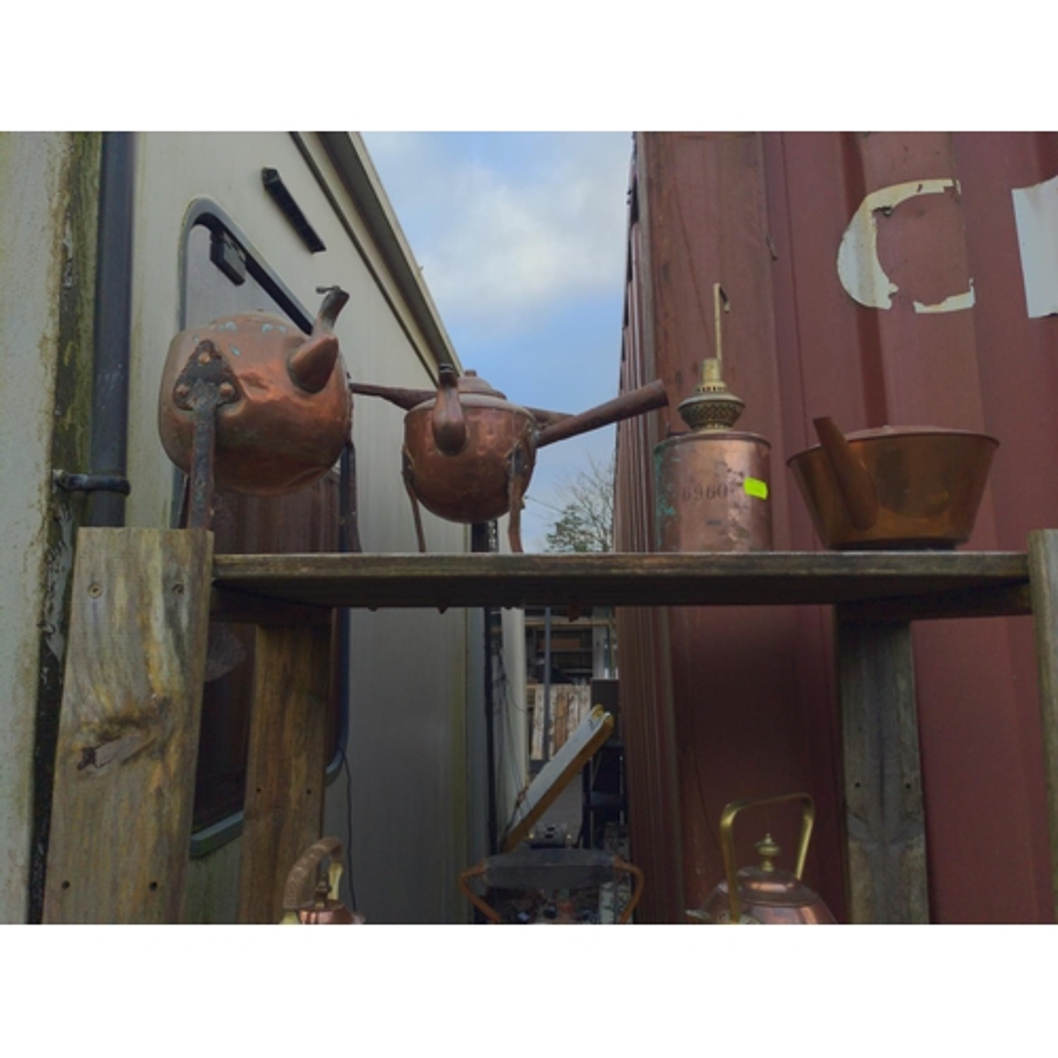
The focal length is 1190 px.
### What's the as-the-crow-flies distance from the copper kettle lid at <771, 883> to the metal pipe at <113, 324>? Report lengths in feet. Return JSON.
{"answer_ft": 5}

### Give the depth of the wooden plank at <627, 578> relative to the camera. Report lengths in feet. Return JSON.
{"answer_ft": 5}

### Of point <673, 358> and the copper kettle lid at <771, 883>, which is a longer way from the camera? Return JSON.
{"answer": "point <673, 358>"}

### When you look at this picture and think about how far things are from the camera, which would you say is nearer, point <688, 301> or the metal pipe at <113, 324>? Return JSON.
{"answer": "metal pipe at <113, 324>"}

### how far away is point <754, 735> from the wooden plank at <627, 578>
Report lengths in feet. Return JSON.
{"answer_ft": 2}

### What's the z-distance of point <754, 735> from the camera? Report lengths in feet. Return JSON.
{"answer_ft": 7}

